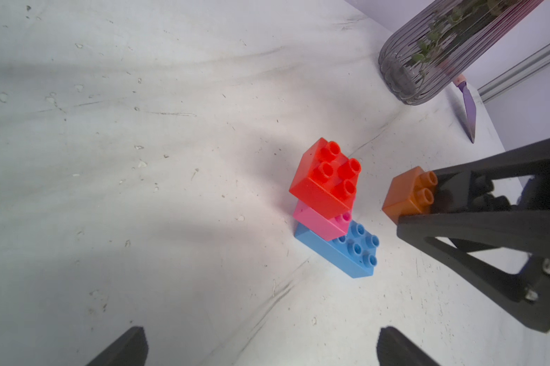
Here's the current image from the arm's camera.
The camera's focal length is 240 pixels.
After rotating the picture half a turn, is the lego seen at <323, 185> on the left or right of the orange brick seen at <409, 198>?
Right
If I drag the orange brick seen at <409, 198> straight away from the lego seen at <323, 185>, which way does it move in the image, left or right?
Right
